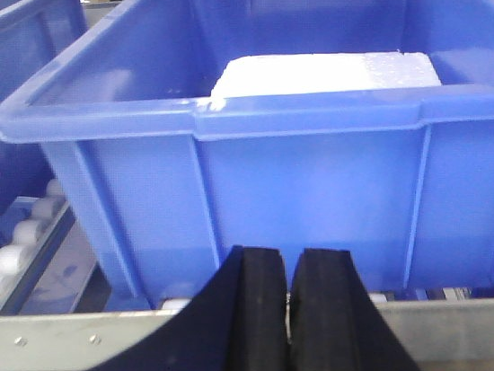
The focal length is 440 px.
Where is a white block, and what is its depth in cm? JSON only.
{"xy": [323, 75], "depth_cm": 49.4}
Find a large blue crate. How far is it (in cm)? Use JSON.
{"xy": [305, 166], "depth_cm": 27.3}
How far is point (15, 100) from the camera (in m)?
0.259
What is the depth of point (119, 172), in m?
0.277
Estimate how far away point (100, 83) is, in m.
0.342
